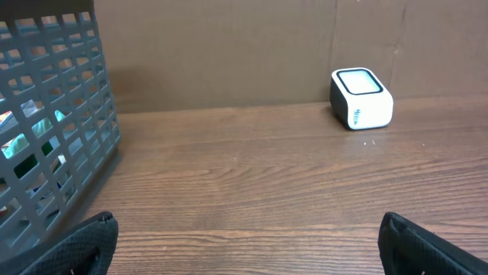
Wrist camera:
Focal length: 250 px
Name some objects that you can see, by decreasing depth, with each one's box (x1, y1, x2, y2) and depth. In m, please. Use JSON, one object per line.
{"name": "white cube device", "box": [330, 68, 393, 130], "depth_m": 0.466}
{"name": "gray plastic basket", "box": [0, 0, 120, 260], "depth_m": 0.283}

